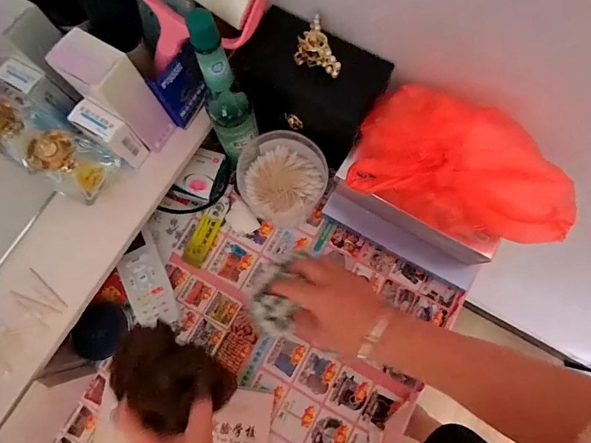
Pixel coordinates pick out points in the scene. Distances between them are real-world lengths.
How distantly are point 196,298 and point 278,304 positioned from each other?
5.71 inches

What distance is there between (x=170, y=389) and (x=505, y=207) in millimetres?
321

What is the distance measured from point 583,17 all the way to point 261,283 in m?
0.385

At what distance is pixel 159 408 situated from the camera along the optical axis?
0.292m

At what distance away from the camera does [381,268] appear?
1.484 ft

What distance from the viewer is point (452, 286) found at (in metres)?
0.441

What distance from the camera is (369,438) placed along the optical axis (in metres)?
0.408

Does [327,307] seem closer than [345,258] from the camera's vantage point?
Yes

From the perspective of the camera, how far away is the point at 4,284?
0.367 metres

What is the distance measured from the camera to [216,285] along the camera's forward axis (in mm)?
452

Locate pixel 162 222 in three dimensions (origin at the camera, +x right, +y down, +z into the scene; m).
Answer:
(-0.177, 0.002, 0.468)

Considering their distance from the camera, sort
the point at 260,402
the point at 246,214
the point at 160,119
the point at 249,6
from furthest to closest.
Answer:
the point at 246,214
the point at 260,402
the point at 160,119
the point at 249,6

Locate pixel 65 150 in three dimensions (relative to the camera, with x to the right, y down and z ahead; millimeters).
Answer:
(-212, -66, 326)

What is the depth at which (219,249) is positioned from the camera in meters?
0.462

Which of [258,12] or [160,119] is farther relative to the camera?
[160,119]

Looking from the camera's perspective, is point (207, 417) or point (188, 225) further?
point (188, 225)

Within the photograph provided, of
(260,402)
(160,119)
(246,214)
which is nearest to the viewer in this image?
(160,119)

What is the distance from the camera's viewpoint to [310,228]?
0.469m

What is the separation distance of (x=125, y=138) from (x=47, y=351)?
0.751 feet

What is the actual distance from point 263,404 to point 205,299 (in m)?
0.144

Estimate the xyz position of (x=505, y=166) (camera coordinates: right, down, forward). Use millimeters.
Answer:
(178, -47, 297)

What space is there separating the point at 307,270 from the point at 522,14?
33.9cm

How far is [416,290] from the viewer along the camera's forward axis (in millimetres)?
448
